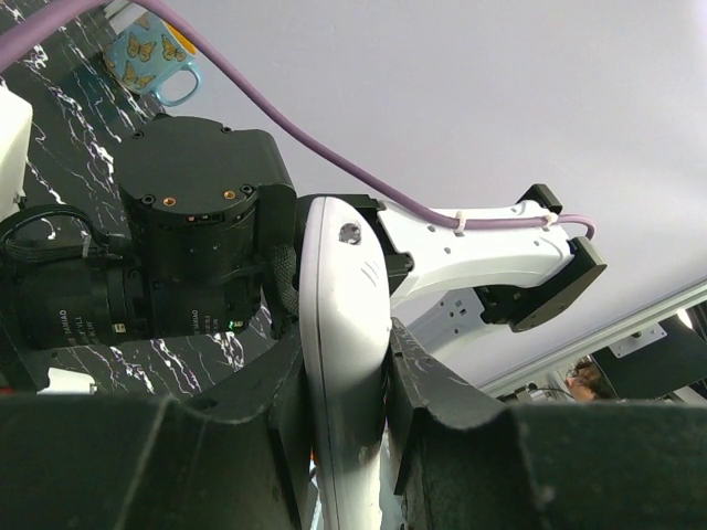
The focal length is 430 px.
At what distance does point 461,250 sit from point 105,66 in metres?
0.651

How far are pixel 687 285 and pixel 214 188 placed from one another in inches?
38.13

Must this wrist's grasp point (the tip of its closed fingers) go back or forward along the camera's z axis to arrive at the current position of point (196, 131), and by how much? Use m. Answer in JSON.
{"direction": "forward", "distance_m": 0.029}

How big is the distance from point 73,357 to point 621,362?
3.431ft

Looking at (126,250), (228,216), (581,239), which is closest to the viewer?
(228,216)

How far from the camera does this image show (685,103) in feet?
2.482

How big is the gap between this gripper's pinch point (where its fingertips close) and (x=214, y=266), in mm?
77

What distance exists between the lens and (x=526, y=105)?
0.780 m

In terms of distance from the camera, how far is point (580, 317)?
0.865 metres

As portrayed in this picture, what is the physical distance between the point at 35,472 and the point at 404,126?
2.734ft

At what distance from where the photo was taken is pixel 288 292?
0.748 feet

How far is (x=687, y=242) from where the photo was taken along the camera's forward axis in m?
0.811

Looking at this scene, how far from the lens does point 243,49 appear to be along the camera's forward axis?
796 millimetres

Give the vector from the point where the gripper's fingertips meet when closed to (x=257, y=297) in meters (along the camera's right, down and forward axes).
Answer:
(-0.052, -0.004, 0.088)

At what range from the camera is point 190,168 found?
0.549 ft

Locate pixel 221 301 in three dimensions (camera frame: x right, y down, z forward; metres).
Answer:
(-0.070, 0.017, 0.225)

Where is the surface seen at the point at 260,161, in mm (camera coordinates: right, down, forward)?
(-40, -45, 179)

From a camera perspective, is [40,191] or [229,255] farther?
[40,191]

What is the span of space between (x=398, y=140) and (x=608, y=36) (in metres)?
0.401

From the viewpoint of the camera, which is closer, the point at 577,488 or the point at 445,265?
the point at 577,488

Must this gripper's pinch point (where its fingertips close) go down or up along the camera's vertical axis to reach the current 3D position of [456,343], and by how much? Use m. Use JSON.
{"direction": "down", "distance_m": 0.063}

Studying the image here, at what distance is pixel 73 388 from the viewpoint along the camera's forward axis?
12.94 inches

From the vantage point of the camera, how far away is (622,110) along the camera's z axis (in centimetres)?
76.8

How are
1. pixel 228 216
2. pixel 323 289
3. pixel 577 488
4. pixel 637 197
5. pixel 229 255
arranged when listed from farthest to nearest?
pixel 637 197
pixel 229 255
pixel 228 216
pixel 323 289
pixel 577 488

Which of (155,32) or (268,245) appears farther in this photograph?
(155,32)

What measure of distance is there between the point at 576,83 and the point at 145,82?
0.734 m

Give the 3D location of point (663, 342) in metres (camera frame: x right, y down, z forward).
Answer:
(0.678, 0.162, 0.937)
